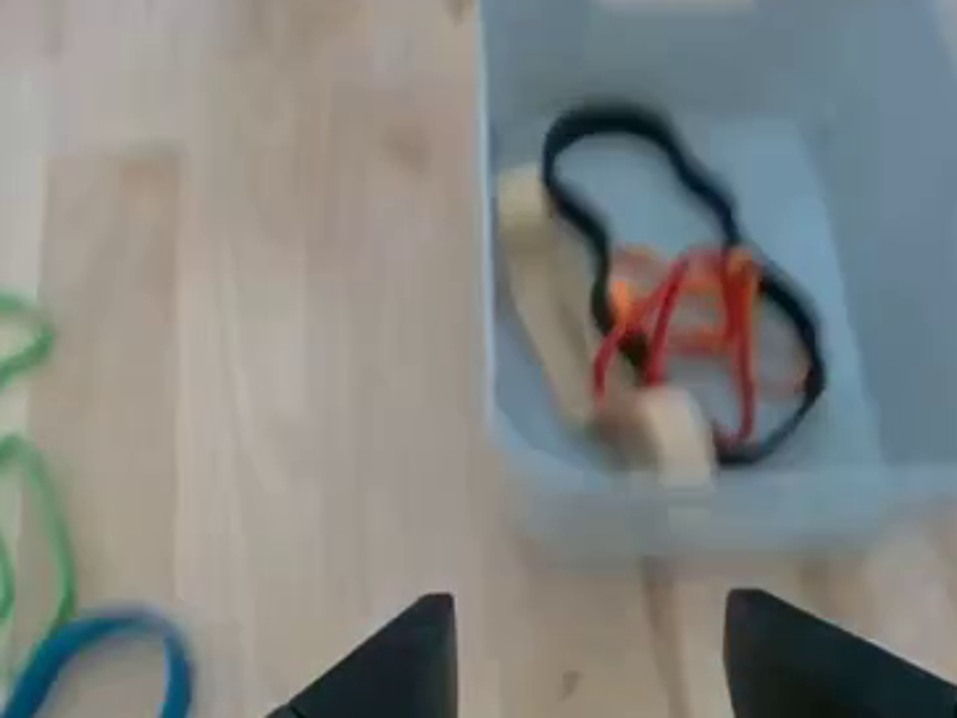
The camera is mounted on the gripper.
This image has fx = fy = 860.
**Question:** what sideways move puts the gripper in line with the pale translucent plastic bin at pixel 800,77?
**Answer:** 9.6 cm right.

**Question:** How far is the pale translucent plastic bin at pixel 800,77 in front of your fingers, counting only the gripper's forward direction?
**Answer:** 24.3 cm.

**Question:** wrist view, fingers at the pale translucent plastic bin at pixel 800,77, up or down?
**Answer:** Up.

